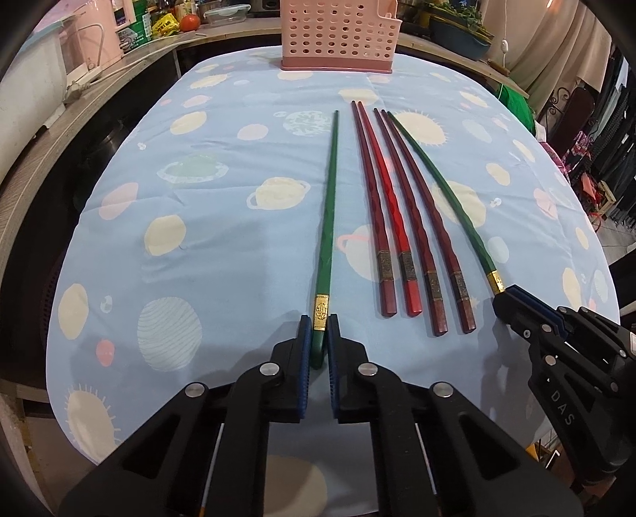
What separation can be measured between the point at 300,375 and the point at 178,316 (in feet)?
0.309

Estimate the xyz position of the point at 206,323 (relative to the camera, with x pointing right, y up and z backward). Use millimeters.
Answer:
(-64, -37, -126)

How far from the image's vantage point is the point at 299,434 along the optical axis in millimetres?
102

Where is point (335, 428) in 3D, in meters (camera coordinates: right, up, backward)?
(0.008, -0.089, -0.104)

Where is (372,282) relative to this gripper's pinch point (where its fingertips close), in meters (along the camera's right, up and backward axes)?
(0.032, 0.020, -0.013)

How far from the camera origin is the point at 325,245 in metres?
0.152

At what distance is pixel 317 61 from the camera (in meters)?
0.290

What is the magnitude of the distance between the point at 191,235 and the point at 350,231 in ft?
0.355

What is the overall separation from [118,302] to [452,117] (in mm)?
401

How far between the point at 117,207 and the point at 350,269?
207mm

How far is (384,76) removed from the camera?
298 mm

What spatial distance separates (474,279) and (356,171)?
0.402ft

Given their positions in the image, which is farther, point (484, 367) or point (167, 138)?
point (167, 138)

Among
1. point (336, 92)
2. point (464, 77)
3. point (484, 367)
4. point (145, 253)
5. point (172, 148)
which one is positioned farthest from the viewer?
point (464, 77)

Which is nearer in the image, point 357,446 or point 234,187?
point 357,446

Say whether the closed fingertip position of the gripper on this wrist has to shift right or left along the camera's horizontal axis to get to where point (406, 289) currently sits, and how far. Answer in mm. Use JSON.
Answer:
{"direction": "right", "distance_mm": 53}

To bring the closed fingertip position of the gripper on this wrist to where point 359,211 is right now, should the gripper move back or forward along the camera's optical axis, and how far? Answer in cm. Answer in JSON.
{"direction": "forward", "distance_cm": 3.7}

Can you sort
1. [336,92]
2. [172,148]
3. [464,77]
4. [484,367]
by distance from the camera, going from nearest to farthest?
[484,367] → [172,148] → [336,92] → [464,77]

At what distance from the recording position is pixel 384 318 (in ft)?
0.437

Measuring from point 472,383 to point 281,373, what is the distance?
0.122 metres

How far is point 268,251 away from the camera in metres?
0.149

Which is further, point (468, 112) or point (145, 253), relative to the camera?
point (468, 112)

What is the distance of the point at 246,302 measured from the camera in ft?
0.438

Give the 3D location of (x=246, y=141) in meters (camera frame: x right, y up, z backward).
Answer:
(-0.067, 0.107, -0.200)

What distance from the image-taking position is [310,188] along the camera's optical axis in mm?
175

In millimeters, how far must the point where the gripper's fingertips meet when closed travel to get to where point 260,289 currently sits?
38

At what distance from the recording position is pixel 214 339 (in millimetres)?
122
